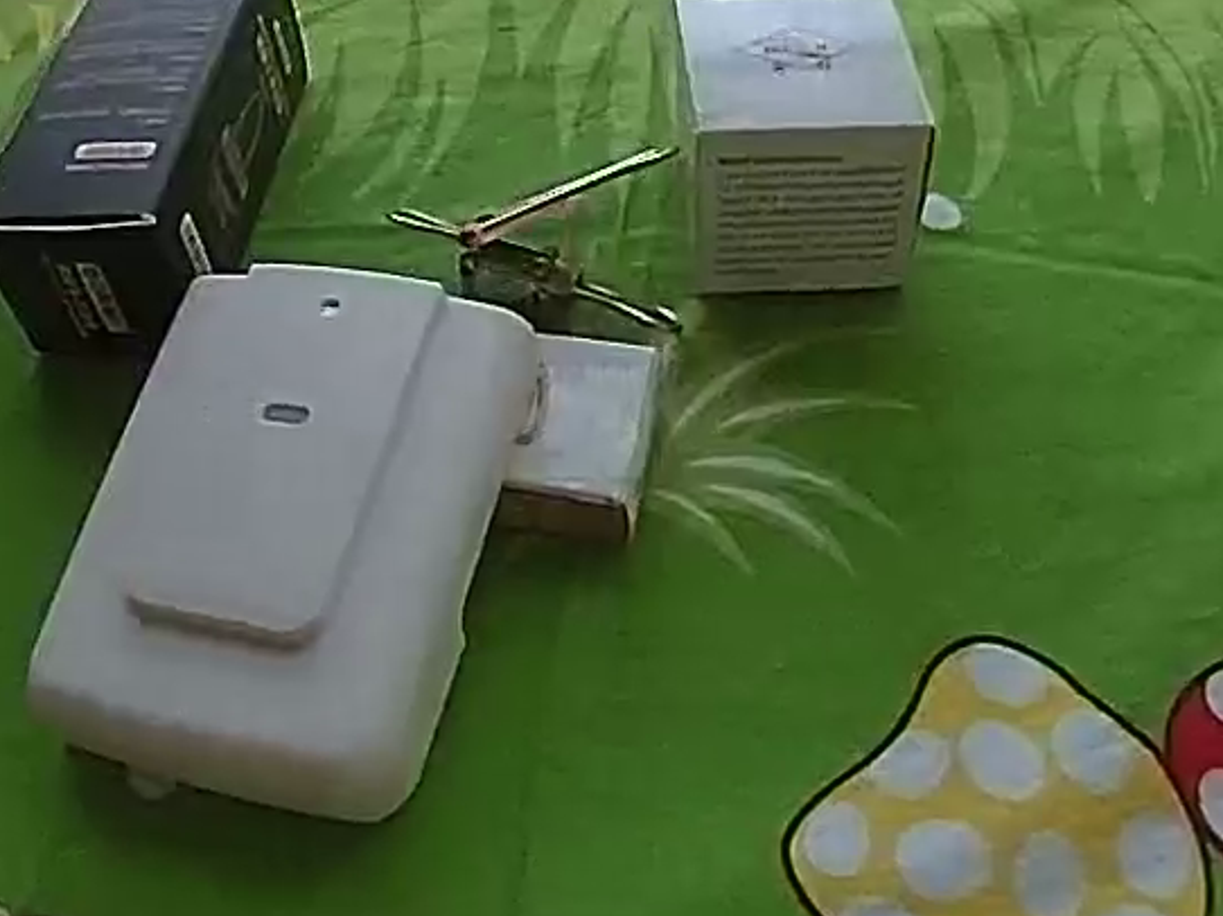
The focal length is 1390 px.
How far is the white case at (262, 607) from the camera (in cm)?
22.0
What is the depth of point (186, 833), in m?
0.213
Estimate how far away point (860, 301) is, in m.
0.247
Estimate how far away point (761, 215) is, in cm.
23.2
